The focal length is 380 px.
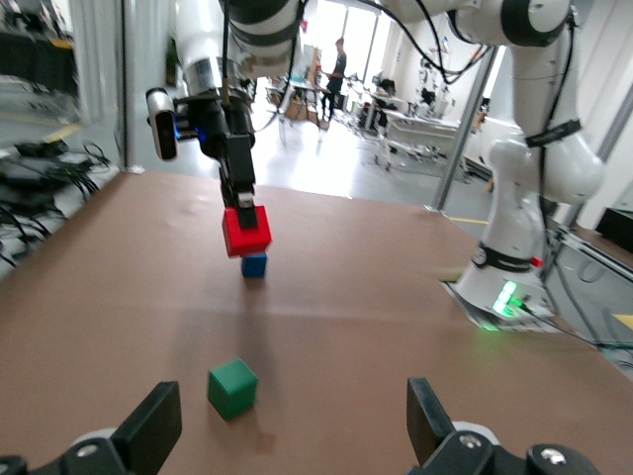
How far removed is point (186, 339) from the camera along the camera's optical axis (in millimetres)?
629

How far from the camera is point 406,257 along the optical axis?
42.83 inches

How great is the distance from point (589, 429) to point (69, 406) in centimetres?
77.6

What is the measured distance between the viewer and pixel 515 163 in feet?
2.518

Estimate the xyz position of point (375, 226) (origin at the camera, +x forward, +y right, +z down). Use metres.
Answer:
(1.270, 0.184, -0.052)

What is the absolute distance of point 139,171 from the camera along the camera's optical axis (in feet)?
4.354

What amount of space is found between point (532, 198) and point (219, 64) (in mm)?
659

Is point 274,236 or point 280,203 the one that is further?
point 280,203

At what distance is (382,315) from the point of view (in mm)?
801

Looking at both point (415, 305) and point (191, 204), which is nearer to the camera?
point (415, 305)

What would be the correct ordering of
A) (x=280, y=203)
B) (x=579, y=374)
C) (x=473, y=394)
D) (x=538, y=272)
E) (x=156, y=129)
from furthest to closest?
(x=280, y=203)
(x=538, y=272)
(x=579, y=374)
(x=473, y=394)
(x=156, y=129)

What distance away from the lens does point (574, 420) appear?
0.630 m

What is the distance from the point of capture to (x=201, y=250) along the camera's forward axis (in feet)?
2.969

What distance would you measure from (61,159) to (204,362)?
93.1cm

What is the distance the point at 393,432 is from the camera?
1.772ft

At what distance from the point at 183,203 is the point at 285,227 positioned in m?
0.318

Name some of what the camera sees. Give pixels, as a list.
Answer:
- held red block (246,232)

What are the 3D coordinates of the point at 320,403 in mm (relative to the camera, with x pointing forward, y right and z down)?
(564, 2, 238)
